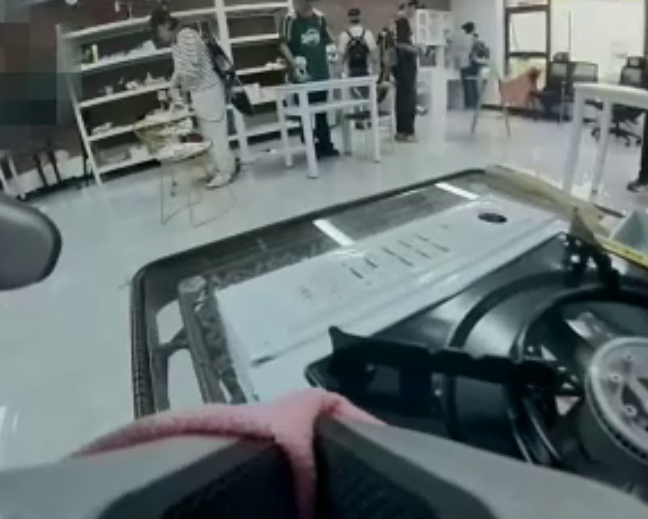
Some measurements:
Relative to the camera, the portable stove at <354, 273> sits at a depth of 20 centimeters.
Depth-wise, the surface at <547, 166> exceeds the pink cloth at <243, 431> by 255 centimeters.
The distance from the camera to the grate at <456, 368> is 12 centimeters.
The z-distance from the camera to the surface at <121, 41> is 331 centimeters.
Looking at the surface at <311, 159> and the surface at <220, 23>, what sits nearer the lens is the surface at <311, 159>.
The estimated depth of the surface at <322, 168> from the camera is 309 centimeters.
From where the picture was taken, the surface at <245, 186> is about 287 centimeters away.
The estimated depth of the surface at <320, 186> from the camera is 267 centimeters.
